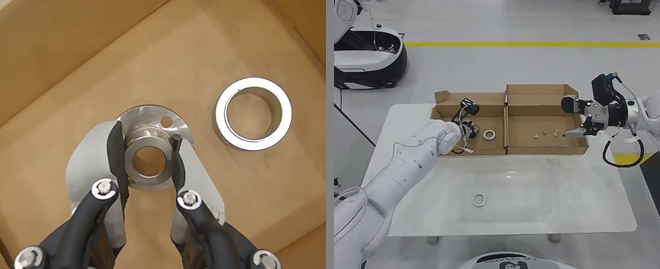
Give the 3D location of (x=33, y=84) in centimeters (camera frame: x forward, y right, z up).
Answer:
(16.5, -10.1, 3.9)

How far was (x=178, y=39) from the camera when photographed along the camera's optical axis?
0.172 m

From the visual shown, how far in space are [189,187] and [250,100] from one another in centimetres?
9.7

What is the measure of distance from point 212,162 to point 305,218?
0.247ft

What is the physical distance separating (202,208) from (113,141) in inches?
2.22

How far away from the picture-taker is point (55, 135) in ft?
0.569

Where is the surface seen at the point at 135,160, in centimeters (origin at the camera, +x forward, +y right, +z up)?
(12.8, -1.6, -1.5)

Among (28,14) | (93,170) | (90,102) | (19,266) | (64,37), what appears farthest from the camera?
(90,102)

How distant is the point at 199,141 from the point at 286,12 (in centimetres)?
10.9

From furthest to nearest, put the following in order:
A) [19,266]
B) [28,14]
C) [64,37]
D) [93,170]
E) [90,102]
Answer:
[90,102] → [64,37] → [28,14] → [93,170] → [19,266]

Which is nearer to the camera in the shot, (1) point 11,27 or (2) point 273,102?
(1) point 11,27

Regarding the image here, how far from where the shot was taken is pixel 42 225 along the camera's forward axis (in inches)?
6.66

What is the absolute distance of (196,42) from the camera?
171 millimetres

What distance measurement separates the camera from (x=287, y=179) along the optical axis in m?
0.157

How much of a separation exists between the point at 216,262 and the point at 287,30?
168 mm

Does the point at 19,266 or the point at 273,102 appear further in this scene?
the point at 273,102

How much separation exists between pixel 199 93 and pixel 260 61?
0.049m

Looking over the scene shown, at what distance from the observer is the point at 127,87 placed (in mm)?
172

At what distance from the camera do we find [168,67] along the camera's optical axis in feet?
0.560

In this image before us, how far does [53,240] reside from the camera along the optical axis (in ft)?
0.243

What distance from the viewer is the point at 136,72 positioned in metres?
0.172

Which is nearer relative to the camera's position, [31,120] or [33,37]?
[33,37]

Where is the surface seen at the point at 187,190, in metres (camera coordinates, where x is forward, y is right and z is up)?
(0.090, 0.010, -0.023)
